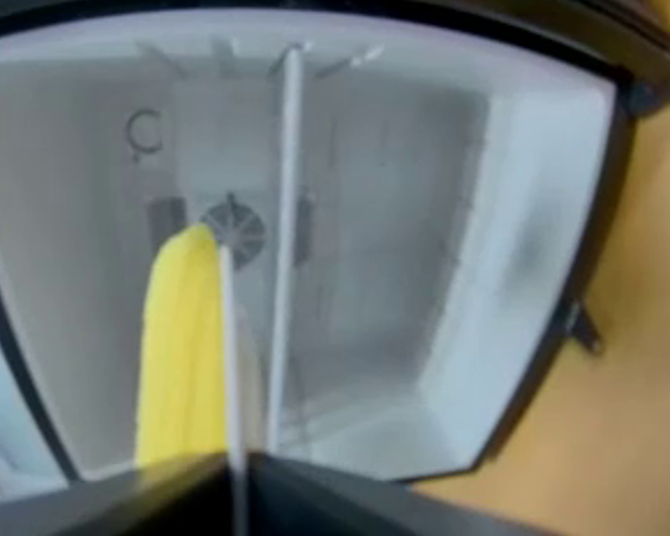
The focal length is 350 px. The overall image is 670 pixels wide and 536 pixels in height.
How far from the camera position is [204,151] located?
0.338 metres

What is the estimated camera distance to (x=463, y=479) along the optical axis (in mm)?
413

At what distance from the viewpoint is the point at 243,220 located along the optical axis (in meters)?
0.374

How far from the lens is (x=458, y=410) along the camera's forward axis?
36.5 centimetres

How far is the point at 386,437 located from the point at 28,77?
0.442 metres

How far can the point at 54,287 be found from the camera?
0.689ft

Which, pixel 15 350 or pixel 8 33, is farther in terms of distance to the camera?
pixel 15 350

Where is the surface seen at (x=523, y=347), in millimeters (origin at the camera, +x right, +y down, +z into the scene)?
(163, 65, 294)

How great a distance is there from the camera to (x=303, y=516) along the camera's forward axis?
0.242ft

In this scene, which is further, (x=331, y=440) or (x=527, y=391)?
(x=331, y=440)

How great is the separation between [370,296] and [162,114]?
12.83 inches

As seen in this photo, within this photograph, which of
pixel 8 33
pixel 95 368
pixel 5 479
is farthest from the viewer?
pixel 5 479

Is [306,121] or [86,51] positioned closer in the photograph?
[86,51]

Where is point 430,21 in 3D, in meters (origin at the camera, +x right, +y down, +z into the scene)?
(0.053, -0.120, 0.158)

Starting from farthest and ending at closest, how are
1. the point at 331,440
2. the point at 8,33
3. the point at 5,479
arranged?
the point at 5,479 → the point at 331,440 → the point at 8,33

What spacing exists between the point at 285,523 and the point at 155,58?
0.228 m

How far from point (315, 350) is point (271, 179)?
238mm

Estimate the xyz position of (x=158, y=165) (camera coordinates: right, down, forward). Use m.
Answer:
(-0.183, -0.113, 0.331)

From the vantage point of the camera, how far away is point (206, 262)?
136mm

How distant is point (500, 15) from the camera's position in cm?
14.2

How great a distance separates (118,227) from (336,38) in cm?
31.0

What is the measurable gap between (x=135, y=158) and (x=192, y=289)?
0.896 feet

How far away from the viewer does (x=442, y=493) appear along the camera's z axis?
1.466ft
